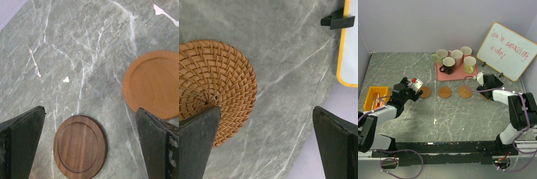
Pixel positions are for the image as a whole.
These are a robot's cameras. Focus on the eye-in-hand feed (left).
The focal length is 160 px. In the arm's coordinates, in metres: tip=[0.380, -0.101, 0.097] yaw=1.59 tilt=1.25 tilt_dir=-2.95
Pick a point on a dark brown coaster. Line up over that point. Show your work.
Dark brown coaster: at (79, 146)
Going straight down, the gripper lands at: (119, 120)
Offset right in the image ≈ -0.059 m
Offset up in the image ≈ -0.034 m
Image right, in the arm's axes = (cos(yaw), sin(yaw)) = (cos(1.59), sin(1.59)) = (-0.019, 1.000)
Image up, in the arm's axes = (-sin(yaw), cos(yaw)) = (-1.000, -0.019)
Move = offset right · image right + offset up · image up = -0.059 · (-0.019, 1.000) + (-0.034) · (-1.000, -0.019) = (0.035, -0.058) m
Goal = tip + move = (0.380, -0.101) + (0.035, -0.058) = (0.415, -0.159) m
Distance to move = √(0.035² + (-0.058)²) = 0.068 m
Lined up to begin with (within 0.02 m)? 0.068 ≥ 0.02, so no
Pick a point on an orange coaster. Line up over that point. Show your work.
Orange coaster: at (160, 84)
Going straight down, the gripper lands at: (119, 120)
Offset right in the image ≈ 0.058 m
Offset up in the image ≈ 0.041 m
Image right, in the arm's axes = (cos(yaw), sin(yaw)) = (cos(1.59), sin(1.59)) = (-0.019, 1.000)
Image up, in the arm's axes = (-sin(yaw), cos(yaw)) = (-1.000, -0.019)
Move = offset right · image right + offset up · image up = 0.058 · (-0.019, 1.000) + 0.041 · (-1.000, -0.019) = (-0.042, 0.057) m
Goal = tip + move = (0.380, -0.101) + (-0.042, 0.057) = (0.338, -0.044) m
Distance to move = √((-0.042)² + 0.057²) = 0.071 m
Lined up to begin with (within 0.02 m)? 0.071 ≥ 0.02, so no
